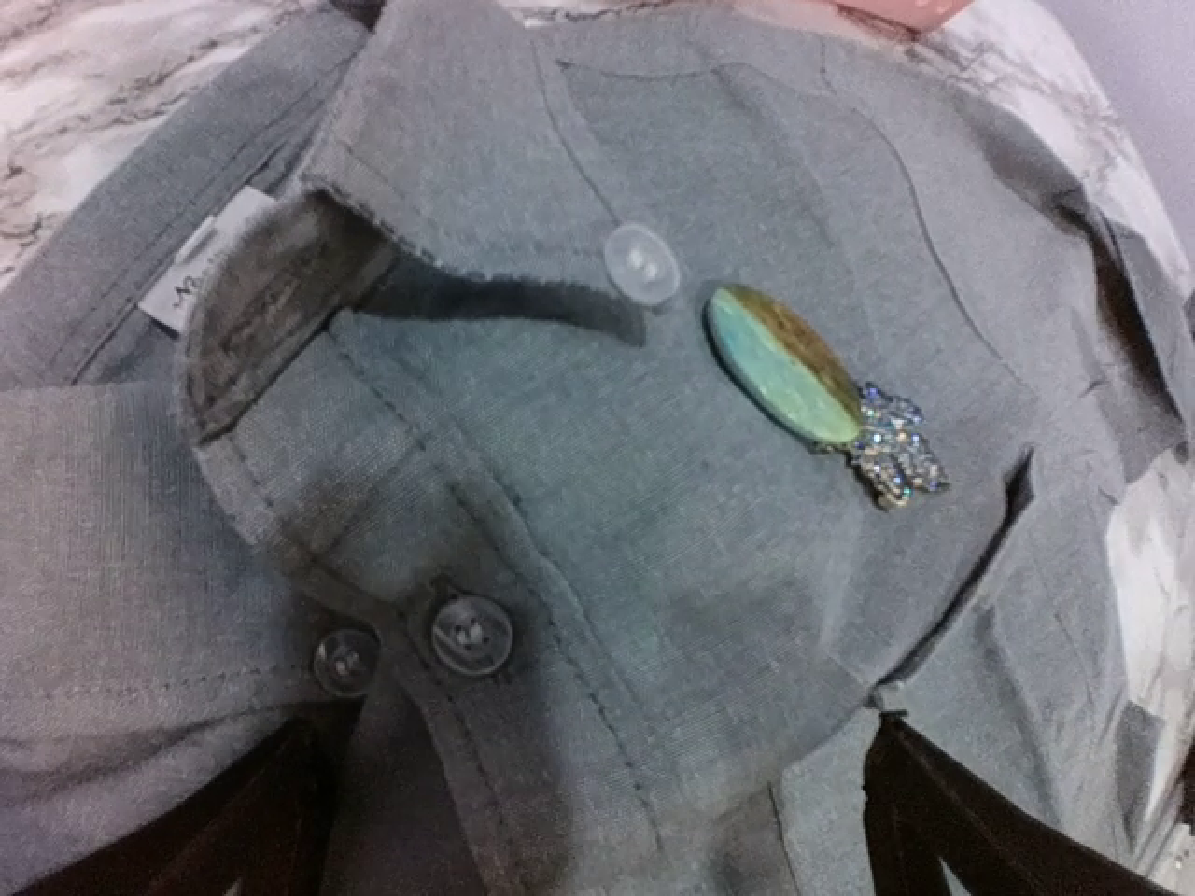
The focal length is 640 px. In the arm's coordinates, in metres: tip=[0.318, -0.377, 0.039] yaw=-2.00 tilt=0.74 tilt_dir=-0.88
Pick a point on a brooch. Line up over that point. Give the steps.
Brooch: at (777, 359)
Going straight down, the gripper lands at: (594, 768)
Error right in the image ~ 0.042 m
Error up in the image ~ 0.074 m
Image right, in the arm's axes = (cos(yaw), sin(yaw)) = (cos(-2.00), sin(-2.00)) = (-0.416, -0.909)
Image up, in the arm's axes = (-sin(yaw), cos(yaw)) = (0.909, -0.416)
Move = error right * image right + error up * image up = 0.042 * (-0.416, -0.909) + 0.074 * (0.909, -0.416) = (0.050, -0.069) m
New position = tip + move = (0.318, -0.377) + (0.050, -0.069) = (0.368, -0.446) m
Distance to move = sqrt(0.050**2 + (-0.069)**2) = 0.085 m
Lined up to begin with (within 0.02 m)? 0.085 >= 0.02, so no
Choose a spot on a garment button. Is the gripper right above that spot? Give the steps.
Garment button: at (471, 630)
Going straight down, the gripper lands at: (594, 768)
Error right in the image ~ -0.019 m
Error up in the image ~ 0.023 m
Image right, in the arm's axes = (cos(yaw), sin(yaw)) = (cos(-2.00), sin(-2.00)) = (-0.416, -0.909)
Image up, in the arm's axes = (-sin(yaw), cos(yaw)) = (0.909, -0.416)
Move = error right * image right + error up * image up = -0.019 * (-0.416, -0.909) + 0.023 * (0.909, -0.416) = (0.029, 0.008) m
New position = tip + move = (0.318, -0.377) + (0.029, 0.008) = (0.347, -0.369) m
Distance to move = sqrt(0.029**2 + 0.008**2) = 0.030 m
Lined up (within 0.02 m)? 0.030 >= 0.02, so no
